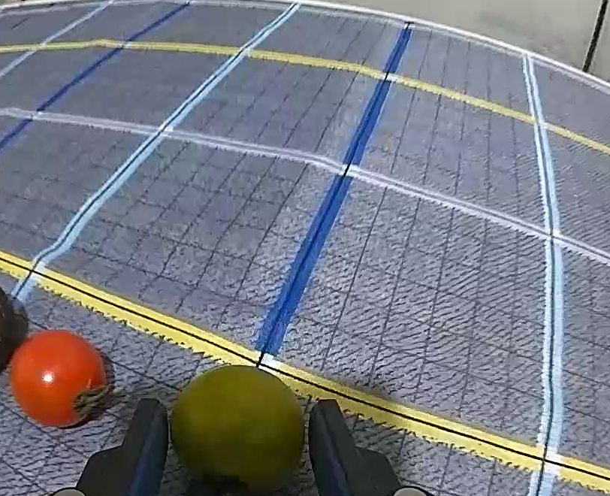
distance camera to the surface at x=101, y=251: 17.9 cm
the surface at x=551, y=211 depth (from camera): 20.8 cm
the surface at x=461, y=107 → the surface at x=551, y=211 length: 9.4 cm
